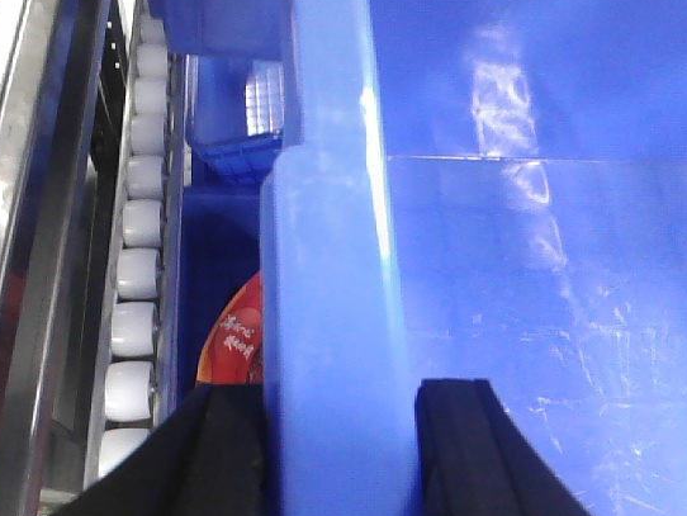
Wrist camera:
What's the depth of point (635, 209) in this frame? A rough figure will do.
13in
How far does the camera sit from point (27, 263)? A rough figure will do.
15in
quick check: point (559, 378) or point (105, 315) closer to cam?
point (559, 378)
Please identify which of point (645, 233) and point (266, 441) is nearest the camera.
point (266, 441)
